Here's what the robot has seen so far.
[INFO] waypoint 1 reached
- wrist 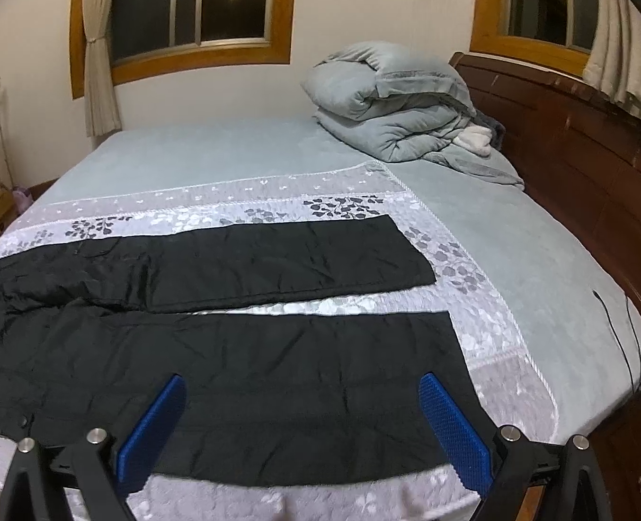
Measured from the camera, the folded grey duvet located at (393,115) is 0.979 m away.
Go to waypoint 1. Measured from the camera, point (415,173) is 0.889 m away.
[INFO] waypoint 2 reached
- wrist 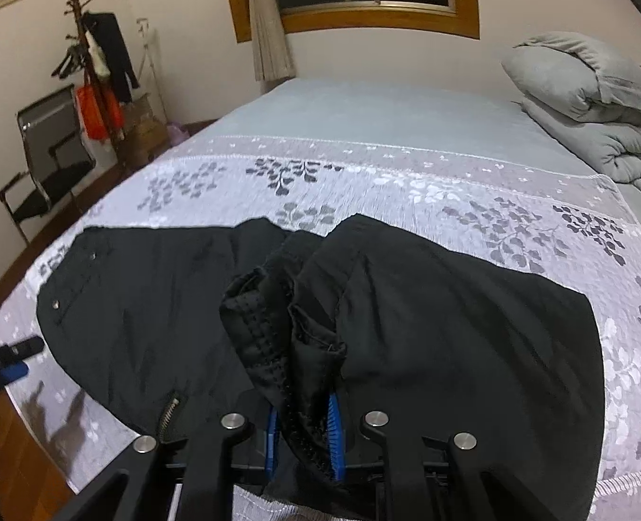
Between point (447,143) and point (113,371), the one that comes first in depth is point (113,371).
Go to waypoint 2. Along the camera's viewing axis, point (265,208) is 0.433 m out.
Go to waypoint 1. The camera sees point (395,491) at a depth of 0.212 m.
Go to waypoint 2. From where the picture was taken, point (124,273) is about 0.281 m away.
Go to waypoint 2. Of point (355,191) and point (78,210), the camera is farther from point (78,210).
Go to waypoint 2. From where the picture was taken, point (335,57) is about 1.643 m away.
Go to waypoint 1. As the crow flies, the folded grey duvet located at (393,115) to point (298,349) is 0.970 m.
